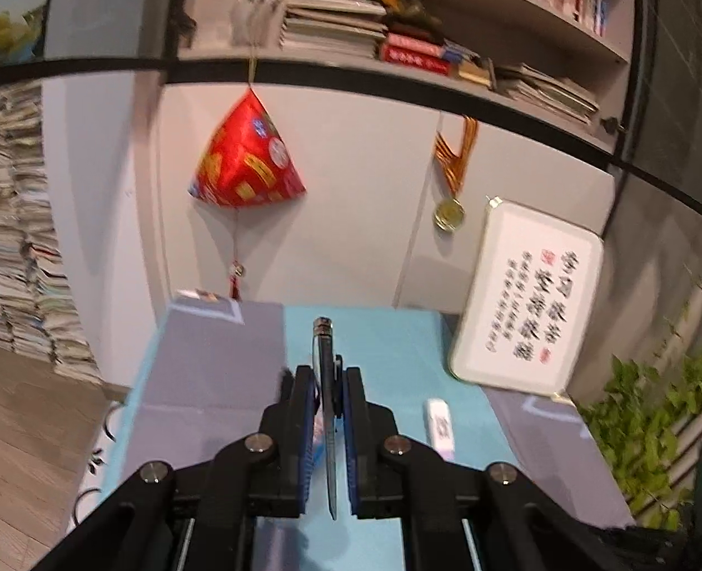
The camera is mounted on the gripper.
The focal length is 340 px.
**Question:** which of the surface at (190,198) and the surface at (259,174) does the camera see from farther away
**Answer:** The surface at (190,198)

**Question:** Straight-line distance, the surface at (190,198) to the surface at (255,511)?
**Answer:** Approx. 64.5 centimeters

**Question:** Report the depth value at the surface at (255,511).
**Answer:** Approx. 6.3 centimeters

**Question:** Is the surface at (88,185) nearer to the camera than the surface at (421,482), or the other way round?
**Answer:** The surface at (421,482)

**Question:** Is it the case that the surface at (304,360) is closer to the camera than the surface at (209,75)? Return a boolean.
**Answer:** True

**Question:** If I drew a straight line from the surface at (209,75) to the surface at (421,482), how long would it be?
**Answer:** Approx. 65.7 centimeters

